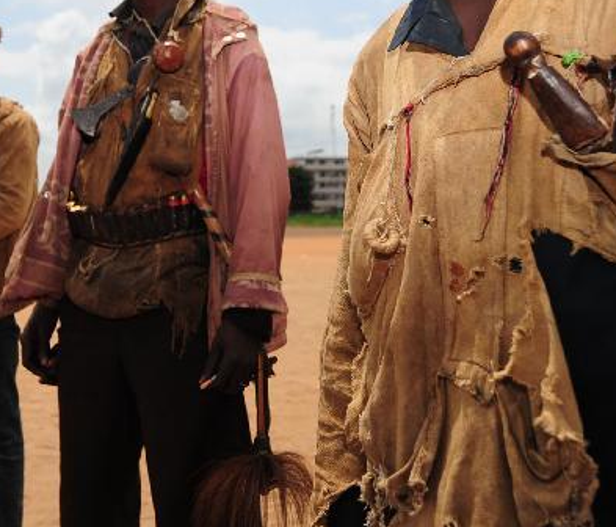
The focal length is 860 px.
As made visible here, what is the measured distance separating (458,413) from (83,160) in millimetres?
1936

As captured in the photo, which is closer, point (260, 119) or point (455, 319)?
point (455, 319)

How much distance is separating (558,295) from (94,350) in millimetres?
1899

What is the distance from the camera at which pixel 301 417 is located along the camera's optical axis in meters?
6.97

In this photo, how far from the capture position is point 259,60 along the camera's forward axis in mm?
2940

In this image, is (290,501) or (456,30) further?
(290,501)

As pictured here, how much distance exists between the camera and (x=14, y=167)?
12.7 ft

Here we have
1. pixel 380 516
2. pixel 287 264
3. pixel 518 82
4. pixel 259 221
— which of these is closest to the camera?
pixel 518 82

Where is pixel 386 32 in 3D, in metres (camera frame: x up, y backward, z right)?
(0.51, -1.84, 0.17)

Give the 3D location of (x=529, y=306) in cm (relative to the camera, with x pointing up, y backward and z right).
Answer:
(-6, -133, 33)

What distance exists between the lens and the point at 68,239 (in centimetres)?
302

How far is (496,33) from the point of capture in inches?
56.1

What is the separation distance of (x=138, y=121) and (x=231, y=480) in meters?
1.17

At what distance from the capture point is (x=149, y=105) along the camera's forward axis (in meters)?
2.85

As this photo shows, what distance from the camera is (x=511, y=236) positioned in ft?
4.46

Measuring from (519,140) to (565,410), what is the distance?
0.41m

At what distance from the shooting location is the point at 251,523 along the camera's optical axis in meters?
2.68

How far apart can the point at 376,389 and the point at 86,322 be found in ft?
5.39

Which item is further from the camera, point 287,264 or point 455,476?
point 287,264

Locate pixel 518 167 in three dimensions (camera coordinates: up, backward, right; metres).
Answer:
(0.16, -1.37, 0.33)

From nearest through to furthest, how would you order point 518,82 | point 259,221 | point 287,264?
1. point 518,82
2. point 259,221
3. point 287,264

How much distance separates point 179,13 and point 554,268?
2037mm

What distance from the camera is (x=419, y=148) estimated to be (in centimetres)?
148
